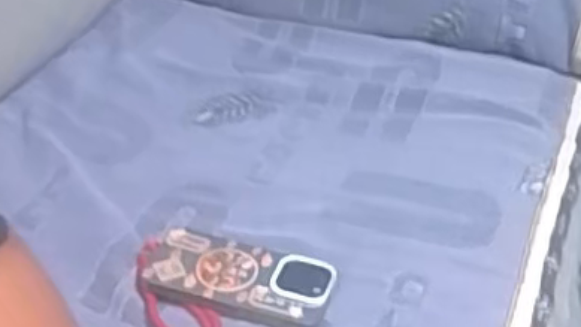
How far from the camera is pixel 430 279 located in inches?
27.77

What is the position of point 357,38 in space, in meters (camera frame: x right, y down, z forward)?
(0.078, -0.146, 1.025)

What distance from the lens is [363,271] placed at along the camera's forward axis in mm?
716

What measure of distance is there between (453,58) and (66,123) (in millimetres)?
425

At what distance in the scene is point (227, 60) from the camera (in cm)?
99.7

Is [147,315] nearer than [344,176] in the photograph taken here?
Yes

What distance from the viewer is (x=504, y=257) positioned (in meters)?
0.728

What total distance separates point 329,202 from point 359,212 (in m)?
0.030

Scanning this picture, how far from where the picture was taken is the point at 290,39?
1.024 m

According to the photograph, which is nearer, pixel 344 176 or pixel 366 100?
pixel 344 176

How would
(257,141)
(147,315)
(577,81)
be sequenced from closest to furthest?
1. (147,315)
2. (257,141)
3. (577,81)

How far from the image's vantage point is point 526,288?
2.319ft

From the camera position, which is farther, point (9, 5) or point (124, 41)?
point (124, 41)

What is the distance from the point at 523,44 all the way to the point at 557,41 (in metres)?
0.038

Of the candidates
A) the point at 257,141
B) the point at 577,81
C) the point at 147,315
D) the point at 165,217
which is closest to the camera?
the point at 147,315

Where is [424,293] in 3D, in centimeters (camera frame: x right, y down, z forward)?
(10.7, 10.4, 69.4)

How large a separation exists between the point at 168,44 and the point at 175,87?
0.350 ft

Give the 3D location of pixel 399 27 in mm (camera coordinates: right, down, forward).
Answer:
(125, -156, 1009)

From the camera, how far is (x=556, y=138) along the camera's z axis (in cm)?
87.8

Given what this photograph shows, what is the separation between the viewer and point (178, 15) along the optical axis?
1.091 m

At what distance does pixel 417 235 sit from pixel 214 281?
0.595 feet

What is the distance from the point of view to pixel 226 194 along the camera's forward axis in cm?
80.0

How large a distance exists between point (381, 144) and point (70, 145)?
302 mm
